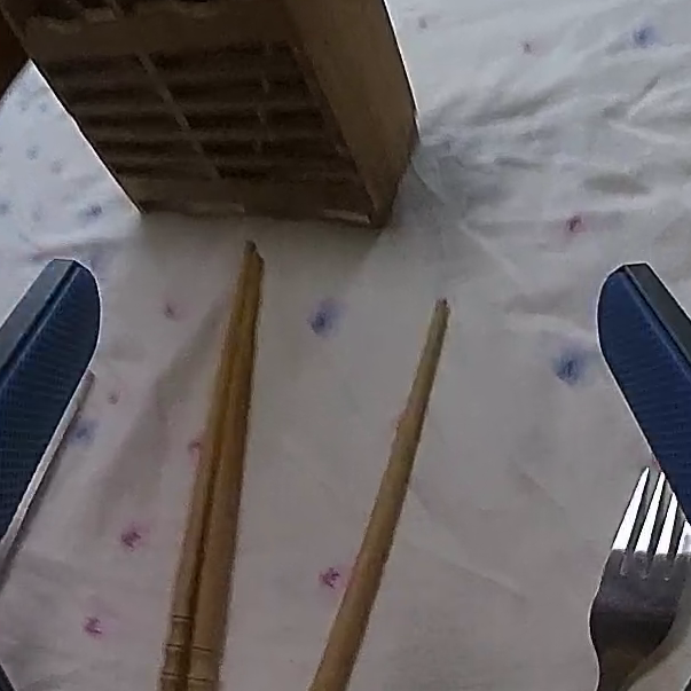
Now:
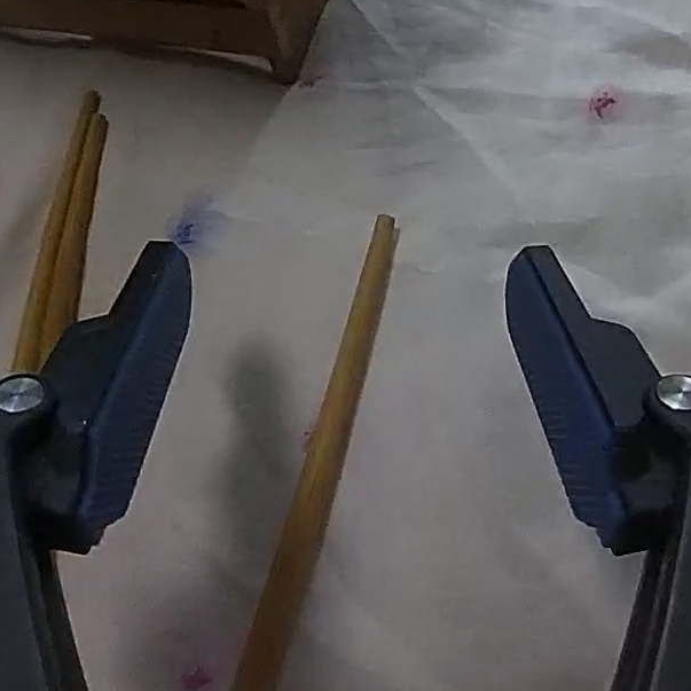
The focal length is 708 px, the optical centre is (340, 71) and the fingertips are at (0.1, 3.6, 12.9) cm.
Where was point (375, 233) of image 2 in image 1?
[435, 310]
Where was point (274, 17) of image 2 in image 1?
[369, 189]
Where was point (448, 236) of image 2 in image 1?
[480, 308]
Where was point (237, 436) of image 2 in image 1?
[353, 428]
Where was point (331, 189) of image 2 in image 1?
[408, 289]
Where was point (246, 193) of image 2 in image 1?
[357, 295]
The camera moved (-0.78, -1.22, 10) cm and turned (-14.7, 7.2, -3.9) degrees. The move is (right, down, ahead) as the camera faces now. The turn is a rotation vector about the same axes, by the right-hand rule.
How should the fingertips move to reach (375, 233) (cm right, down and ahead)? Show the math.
Match in image 1: (435, 310)
Lens distortion: too large to triangulate
Estimated depth ≈ 14.0 cm
Right of the camera = (x − centre x) × depth / focal length = (375 − 340) × 14.0 / 708 = 0.7 cm
Down from the camera = (y − centre y) × depth / focal length = (233 − 71) × 14.0 / 708 = 3.2 cm
From the fingertips = (right, down, depth) − fingertips = (0.7, 3.2, 14.0) − (0.1, 3.6, 12.9) = (0.6, -0.4, 1.1) cm
Between the fingers? maybe
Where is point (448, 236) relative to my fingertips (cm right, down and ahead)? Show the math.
Match in image 1: (480, 308)
Lens distortion: too large to triangulate
Estimated depth ≈ 13.6 cm
Right of the camera = (x − centre x) × depth / focal length = (448 − 340) × 13.6 / 708 = 2.1 cm
Down from the camera = (y − centre y) × depth / focal length = (236 − 71) × 13.6 / 708 = 3.2 cm
From the fingertips = (right, down, depth) − fingertips = (2.1, 3.2, 13.6) − (0.1, 3.6, 12.9) = (2.0, -0.4, 0.7) cm
Between the fingers? maybe
